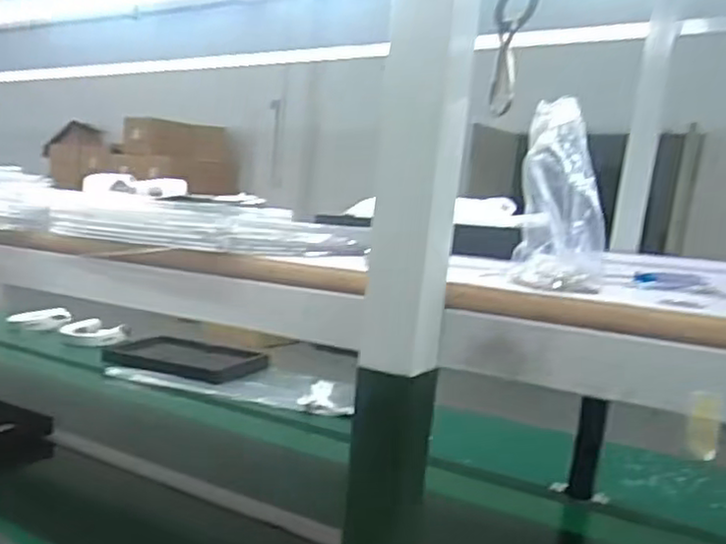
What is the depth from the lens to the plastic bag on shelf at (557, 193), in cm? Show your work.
Opposite edges: (573, 96), (554, 291)
Real size across the view ≈ 14.1 cm
Apparent size = √((573 − 554)² + (291 − 96)²) = 196 px
Focal length ≈ 670 px
Depth = focal length × real size / apparent size = 670 × 14.1 / 196 = 48.2 cm
